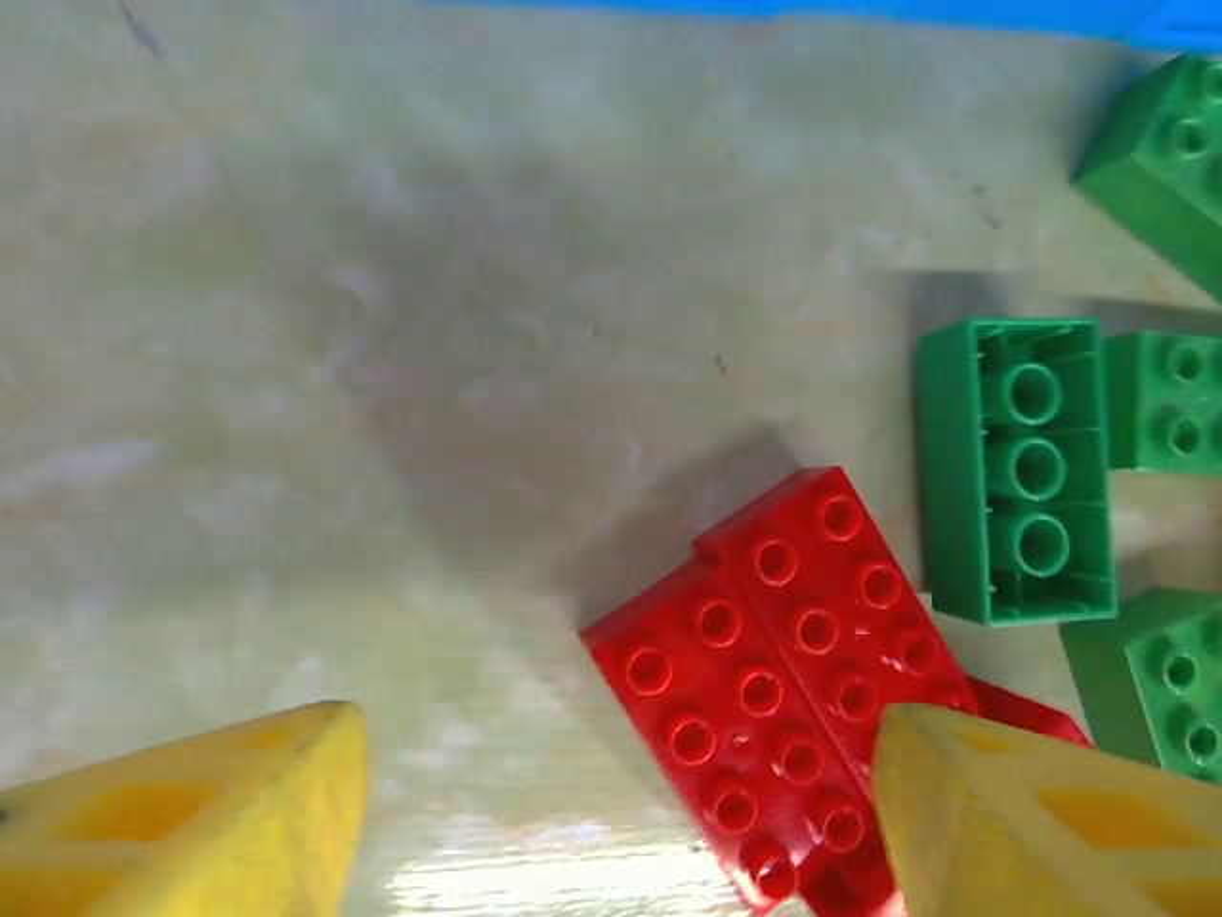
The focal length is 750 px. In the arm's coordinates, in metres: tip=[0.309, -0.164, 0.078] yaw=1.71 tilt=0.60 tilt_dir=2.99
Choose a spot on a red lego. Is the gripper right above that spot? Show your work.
Red lego: pixel (764, 650)
Spot straight below the gripper: (560, 616)
Gap right in the image ≈ 0.038 m
Gap up in the image ≈ -0.003 m
Image right, in the arm's axes = (cos(yaw), sin(yaw)) = (cos(1.71), sin(1.71)) = (-0.139, 0.990)
Image up, in the arm's axes = (-sin(yaw), cos(yaw)) = (-0.990, -0.139)
Move = gap right × image right + gap up × image up = 0.038 × (-0.139, 0.990) + (-0.003) × (-0.990, -0.139) = (-0.002, 0.038) m
Goal = tip + move = (0.309, -0.164) + (-0.002, 0.038) = (0.307, -0.126) m
Distance to move = √((-0.002)² + 0.038²) = 0.038 m
Lined up (within 0.02 m)? 0.038 ≥ 0.02, so no
